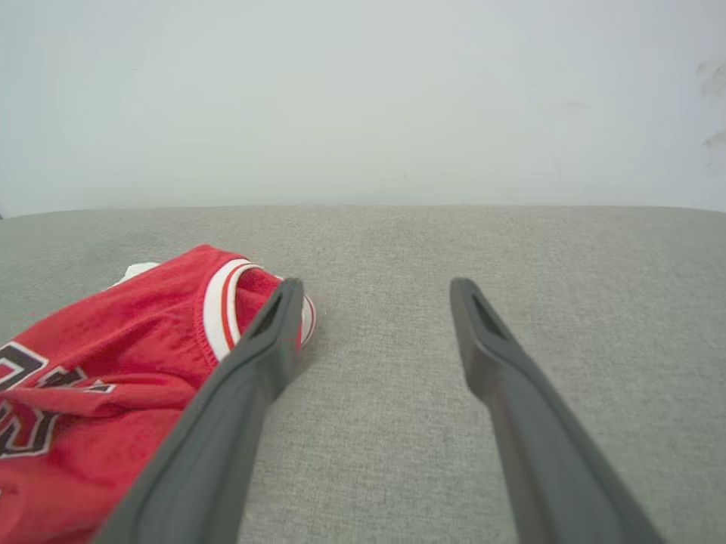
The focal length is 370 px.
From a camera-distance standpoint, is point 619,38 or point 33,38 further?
point 33,38

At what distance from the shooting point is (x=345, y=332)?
10.66 inches

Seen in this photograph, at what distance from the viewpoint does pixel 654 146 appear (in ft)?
1.637

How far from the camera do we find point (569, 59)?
0.460 metres

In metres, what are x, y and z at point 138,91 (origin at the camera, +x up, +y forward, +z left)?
(0.296, 0.597, 0.367)

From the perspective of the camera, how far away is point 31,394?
16.0 cm

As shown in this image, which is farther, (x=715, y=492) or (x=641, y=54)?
(x=641, y=54)

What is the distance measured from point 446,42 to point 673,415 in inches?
18.94

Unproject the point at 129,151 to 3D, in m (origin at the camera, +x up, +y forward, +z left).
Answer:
(0.220, 0.668, 0.424)

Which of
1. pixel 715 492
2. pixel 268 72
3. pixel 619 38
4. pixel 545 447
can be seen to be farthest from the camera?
pixel 268 72

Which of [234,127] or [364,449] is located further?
[234,127]

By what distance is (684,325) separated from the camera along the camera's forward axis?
249 millimetres

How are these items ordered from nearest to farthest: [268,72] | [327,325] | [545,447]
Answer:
[545,447], [327,325], [268,72]

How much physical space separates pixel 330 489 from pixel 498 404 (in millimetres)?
153

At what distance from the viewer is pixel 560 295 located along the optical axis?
28.3 centimetres

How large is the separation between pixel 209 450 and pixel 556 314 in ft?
0.866

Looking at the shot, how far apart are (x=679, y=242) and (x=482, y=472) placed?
30.7cm

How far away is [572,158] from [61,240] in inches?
27.62

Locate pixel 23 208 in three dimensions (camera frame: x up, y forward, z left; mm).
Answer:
(143, 812, 762)

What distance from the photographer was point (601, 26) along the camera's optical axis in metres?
0.433

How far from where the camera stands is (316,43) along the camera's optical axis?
506mm

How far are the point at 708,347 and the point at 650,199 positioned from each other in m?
0.408

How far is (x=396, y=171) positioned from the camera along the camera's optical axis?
59.5 centimetres
